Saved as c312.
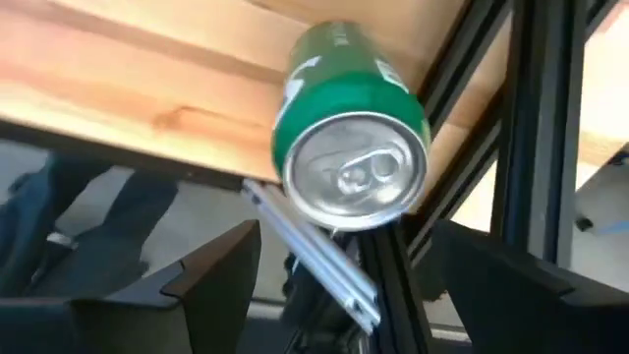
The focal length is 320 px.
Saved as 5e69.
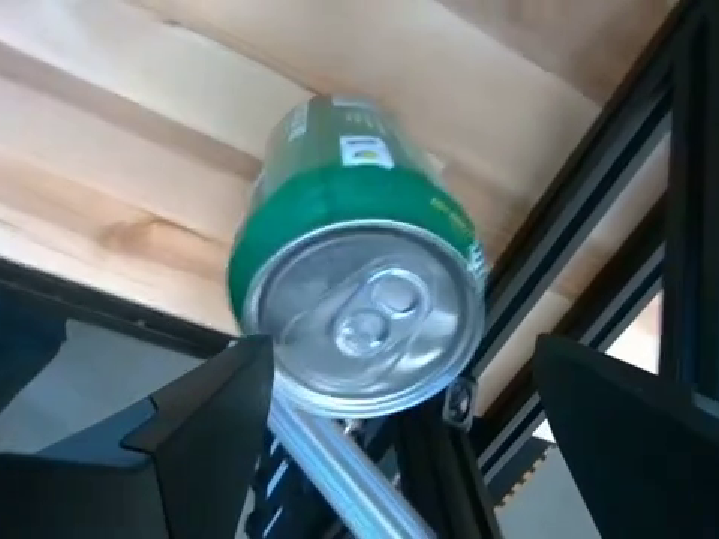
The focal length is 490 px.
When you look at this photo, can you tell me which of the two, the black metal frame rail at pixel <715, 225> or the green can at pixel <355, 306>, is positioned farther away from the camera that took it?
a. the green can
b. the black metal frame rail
b

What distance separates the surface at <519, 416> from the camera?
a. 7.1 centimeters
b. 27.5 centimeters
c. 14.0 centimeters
b

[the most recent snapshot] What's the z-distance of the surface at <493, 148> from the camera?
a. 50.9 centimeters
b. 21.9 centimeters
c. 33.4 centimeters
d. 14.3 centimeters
b

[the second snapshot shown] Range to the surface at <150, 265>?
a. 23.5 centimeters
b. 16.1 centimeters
a

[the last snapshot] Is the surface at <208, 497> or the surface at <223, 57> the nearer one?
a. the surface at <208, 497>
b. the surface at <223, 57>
a

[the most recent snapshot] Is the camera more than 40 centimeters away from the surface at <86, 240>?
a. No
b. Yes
a

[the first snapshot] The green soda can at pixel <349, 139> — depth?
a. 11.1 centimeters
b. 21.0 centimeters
a

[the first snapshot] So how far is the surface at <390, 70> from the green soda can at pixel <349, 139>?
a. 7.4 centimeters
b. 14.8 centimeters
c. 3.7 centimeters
c

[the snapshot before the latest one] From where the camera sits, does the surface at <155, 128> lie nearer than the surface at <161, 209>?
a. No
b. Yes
b

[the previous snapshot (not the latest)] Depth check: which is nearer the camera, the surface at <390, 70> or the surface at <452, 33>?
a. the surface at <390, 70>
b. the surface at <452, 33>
a

